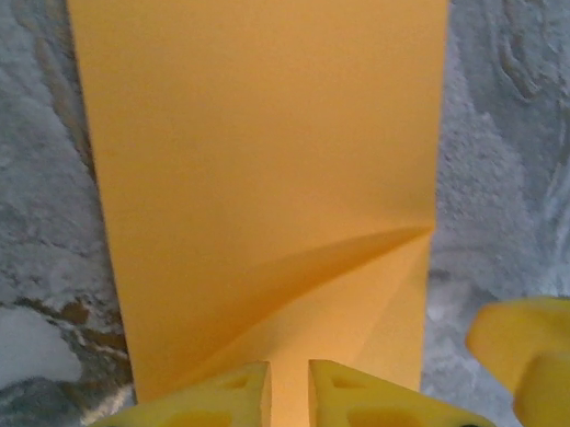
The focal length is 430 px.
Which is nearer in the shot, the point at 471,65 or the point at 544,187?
the point at 471,65

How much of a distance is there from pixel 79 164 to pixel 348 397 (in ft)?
0.21

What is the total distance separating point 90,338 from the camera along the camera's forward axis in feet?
0.28

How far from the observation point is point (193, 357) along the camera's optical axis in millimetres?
101

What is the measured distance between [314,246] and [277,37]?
0.170 feet

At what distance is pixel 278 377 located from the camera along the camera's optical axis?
0.384ft

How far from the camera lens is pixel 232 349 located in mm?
107

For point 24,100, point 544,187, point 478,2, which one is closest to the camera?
point 24,100

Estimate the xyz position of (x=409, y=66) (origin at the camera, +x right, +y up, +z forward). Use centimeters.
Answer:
(3.4, 4.0, 11.8)

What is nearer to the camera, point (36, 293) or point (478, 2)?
point (36, 293)

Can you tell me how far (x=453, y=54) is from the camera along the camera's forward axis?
0.415 feet

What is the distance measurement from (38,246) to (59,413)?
3.6cm

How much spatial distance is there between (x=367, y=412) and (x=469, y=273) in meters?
0.10

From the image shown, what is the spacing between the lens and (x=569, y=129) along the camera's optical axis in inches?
6.87

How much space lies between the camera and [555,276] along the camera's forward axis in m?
0.20

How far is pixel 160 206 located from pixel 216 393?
3.9 cm

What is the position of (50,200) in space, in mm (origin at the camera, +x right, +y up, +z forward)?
(-42, 2, 77)

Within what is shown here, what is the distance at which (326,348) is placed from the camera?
0.12 metres

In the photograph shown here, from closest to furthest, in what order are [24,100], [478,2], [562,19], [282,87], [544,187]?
[24,100] < [282,87] < [478,2] < [562,19] < [544,187]

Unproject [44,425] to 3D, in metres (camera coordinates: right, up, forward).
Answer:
(-0.049, -0.043, 0.086)

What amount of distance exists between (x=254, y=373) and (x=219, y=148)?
1.85 inches

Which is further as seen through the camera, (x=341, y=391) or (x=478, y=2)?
(x=478, y=2)

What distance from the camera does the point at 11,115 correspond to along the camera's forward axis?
7.1 cm
